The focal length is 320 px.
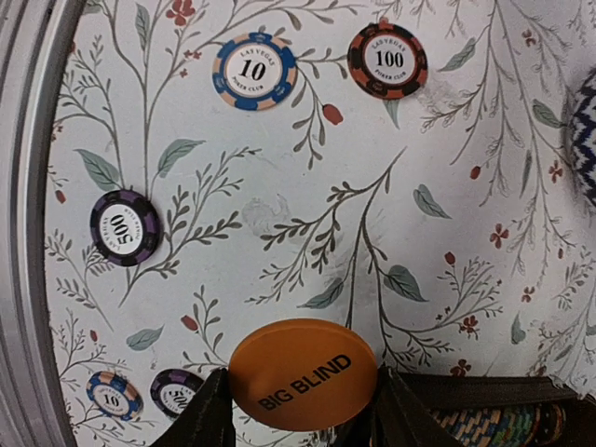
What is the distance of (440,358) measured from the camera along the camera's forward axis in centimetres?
17.6

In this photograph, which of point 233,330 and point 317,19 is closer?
point 317,19

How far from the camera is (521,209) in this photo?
16.0 cm

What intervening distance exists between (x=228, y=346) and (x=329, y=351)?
0.098m

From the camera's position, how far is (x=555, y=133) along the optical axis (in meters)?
0.153

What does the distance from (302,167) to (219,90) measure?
0.055m

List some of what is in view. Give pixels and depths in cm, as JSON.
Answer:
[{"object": "orange disc", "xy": [303, 375], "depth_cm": 8.9}, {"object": "blue-edged chip", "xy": [253, 71], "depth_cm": 13.8}, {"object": "purple chip", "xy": [126, 228], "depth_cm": 14.4}, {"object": "red-and-black chip", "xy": [388, 60], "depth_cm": 13.6}]

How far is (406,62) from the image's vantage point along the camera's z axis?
136 mm

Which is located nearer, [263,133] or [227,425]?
[227,425]

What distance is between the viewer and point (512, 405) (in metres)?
0.150

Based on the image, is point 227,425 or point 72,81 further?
point 72,81

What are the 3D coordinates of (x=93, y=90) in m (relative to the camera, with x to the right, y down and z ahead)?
(-0.111, -0.070, 0.136)

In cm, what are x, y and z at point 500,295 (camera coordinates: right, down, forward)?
(12.7, 4.7, 17.0)

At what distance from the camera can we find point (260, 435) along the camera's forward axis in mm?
180

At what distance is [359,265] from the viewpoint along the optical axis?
16.1 centimetres

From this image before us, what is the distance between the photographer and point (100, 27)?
0.129 meters

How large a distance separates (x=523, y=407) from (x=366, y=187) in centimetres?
19.7

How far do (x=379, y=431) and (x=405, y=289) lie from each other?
0.323 feet
